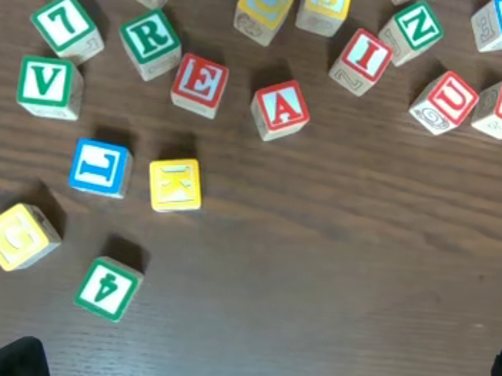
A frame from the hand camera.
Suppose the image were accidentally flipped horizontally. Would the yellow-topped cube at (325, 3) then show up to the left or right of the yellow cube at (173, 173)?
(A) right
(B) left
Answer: (B) left
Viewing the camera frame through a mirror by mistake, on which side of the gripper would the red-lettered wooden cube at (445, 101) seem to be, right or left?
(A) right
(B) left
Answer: (B) left
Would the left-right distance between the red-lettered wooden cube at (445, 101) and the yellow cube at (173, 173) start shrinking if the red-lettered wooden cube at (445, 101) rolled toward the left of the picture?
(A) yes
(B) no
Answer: (A) yes
